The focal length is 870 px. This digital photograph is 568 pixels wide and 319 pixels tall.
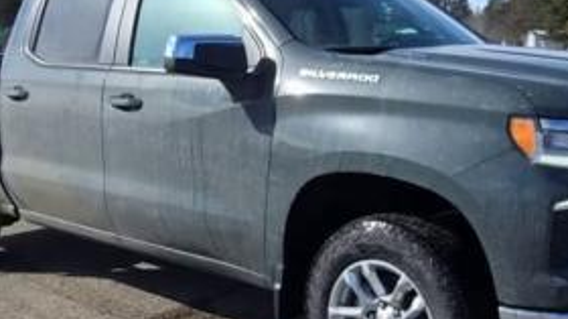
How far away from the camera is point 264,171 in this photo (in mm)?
3728

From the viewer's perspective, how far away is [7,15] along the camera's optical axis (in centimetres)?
7163

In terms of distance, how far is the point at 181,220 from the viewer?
416 cm

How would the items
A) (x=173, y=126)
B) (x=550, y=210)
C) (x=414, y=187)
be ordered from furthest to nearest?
(x=173, y=126) → (x=414, y=187) → (x=550, y=210)

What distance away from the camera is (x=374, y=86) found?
335cm

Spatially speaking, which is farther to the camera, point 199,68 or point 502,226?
point 199,68

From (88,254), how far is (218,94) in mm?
2751

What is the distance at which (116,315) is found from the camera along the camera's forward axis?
487 centimetres

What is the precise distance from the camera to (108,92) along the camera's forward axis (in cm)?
449

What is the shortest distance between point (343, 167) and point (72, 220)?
6.97 ft

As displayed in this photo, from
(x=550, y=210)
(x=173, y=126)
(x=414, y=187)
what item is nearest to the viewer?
(x=550, y=210)

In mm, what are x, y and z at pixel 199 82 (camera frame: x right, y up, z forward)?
(-382, 351, 4004)

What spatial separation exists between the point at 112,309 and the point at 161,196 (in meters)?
1.08

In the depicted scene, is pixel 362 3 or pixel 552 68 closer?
pixel 552 68

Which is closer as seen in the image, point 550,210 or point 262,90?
point 550,210

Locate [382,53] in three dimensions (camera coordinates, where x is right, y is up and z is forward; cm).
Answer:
(42, 45, 369)

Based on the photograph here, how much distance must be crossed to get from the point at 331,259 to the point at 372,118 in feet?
1.99

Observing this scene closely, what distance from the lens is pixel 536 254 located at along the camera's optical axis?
291 cm

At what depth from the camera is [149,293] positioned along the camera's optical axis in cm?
529

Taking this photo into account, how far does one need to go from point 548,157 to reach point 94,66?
8.58 ft

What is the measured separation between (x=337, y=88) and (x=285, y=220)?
62 cm

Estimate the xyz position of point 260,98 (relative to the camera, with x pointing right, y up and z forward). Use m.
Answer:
(-0.10, 0.26, 3.74)

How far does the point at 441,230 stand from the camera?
329 cm
